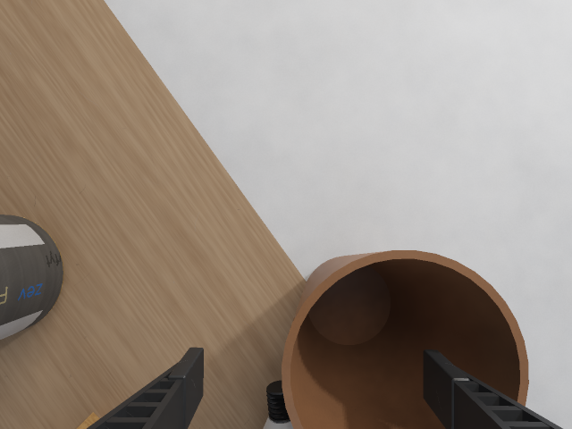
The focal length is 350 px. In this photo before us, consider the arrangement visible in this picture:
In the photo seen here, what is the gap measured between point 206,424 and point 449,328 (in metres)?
0.162

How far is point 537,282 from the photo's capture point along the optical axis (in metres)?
0.228

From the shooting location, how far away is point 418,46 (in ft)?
0.755

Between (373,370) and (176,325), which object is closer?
(373,370)

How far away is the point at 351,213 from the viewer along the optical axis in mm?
228

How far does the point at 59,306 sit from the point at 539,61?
35.0cm

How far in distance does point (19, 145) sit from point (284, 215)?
0.580 feet

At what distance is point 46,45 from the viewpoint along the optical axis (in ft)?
0.745

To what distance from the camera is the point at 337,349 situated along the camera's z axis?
21.3 cm

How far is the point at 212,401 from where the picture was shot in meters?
0.224

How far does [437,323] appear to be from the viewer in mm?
169

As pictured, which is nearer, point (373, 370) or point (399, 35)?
point (373, 370)

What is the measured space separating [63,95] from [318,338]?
0.732 feet

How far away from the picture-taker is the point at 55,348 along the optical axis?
0.734 feet

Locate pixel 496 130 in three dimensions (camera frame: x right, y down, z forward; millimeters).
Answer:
(138, -55, 230)

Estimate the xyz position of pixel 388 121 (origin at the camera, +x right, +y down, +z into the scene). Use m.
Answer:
(0.067, -0.060, 0.229)
